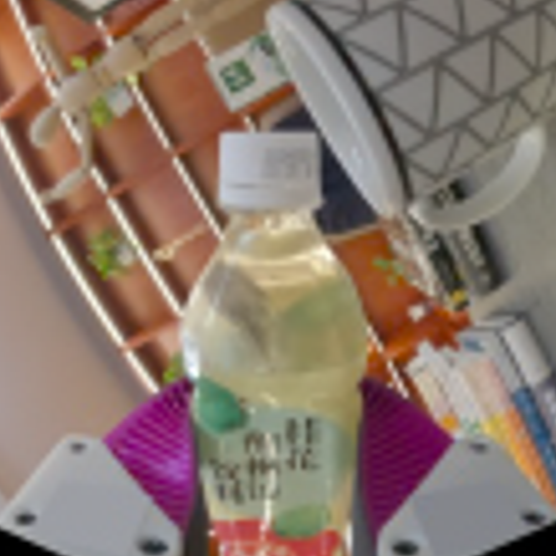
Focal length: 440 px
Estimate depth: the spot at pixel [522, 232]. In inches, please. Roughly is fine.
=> Approx. 10 inches
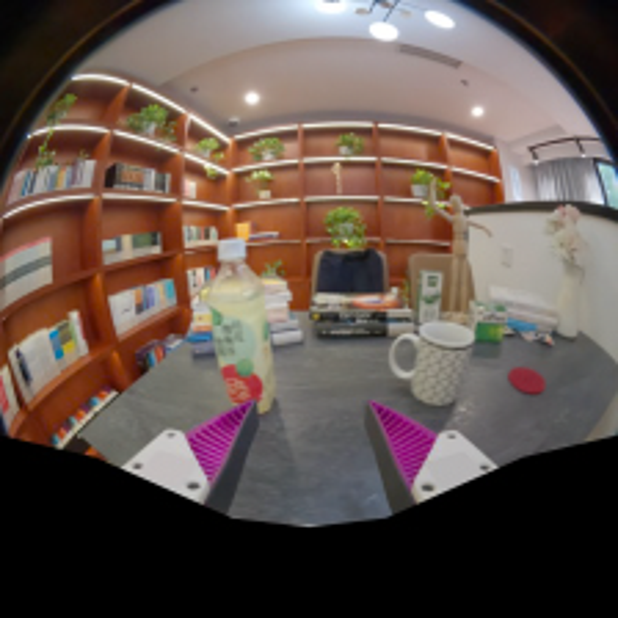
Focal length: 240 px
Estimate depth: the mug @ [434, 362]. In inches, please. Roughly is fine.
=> Approx. 10 inches
